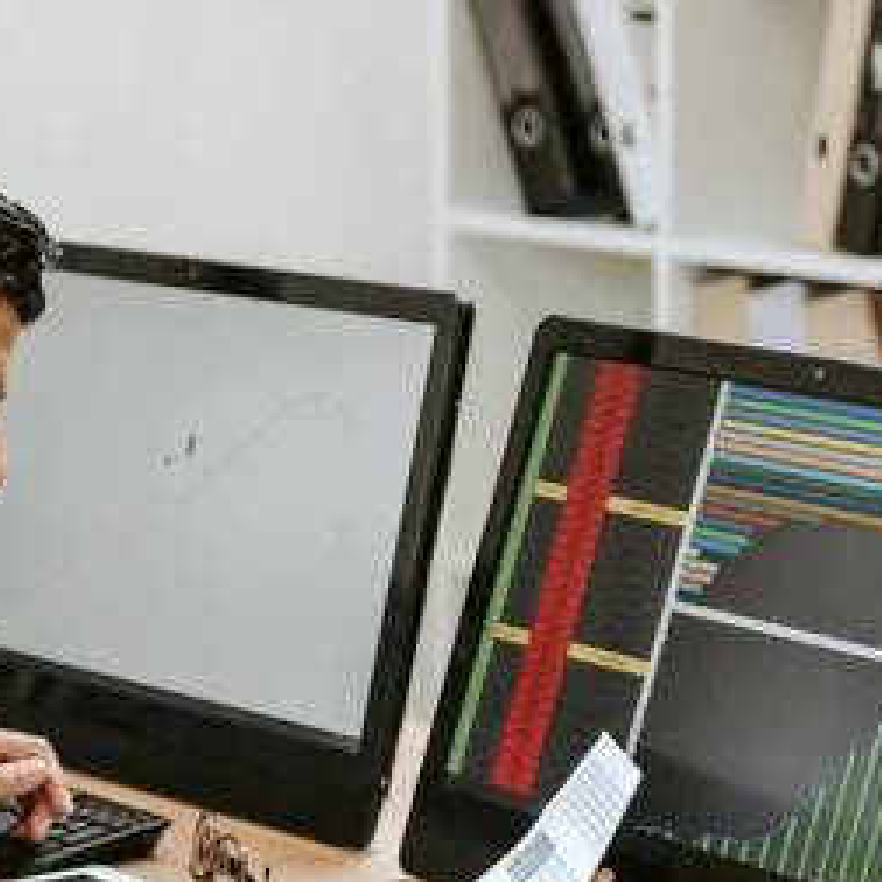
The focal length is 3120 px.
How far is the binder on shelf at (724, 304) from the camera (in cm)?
322.5
